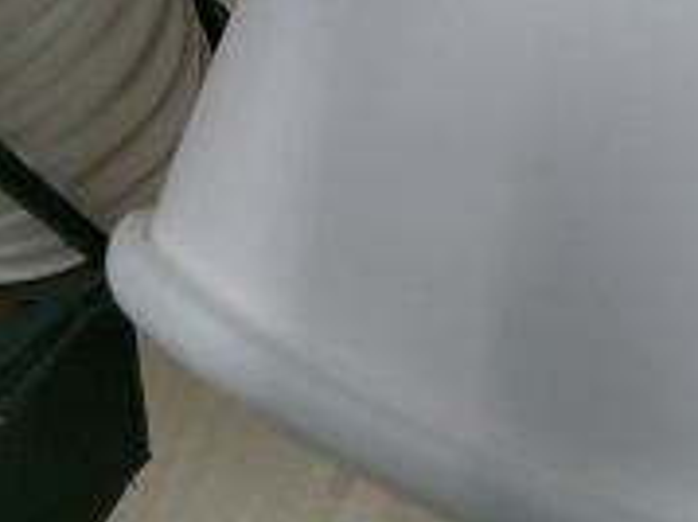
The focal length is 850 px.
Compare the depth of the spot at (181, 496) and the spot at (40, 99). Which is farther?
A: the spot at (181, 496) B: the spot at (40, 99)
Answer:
A
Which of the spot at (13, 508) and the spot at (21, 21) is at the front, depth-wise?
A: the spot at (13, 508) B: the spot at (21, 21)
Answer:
A
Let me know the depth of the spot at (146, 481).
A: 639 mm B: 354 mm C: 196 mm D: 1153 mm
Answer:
C
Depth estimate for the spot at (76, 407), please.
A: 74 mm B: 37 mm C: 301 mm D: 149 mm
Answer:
A
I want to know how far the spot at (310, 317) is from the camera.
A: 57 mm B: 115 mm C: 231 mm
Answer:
A
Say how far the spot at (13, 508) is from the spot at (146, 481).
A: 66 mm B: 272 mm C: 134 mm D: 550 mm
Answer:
C
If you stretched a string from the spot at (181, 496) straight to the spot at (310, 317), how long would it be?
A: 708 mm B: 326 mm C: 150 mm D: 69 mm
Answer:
C
